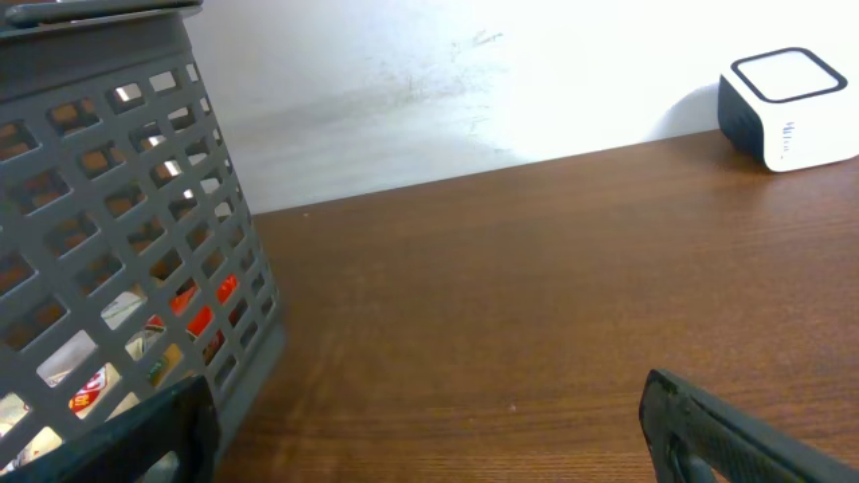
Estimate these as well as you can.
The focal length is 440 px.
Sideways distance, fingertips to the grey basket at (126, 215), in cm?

16.3 left

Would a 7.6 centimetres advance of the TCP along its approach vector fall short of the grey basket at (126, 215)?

yes

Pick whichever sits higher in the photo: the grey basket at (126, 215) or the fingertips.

the grey basket at (126, 215)

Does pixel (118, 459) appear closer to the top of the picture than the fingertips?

no

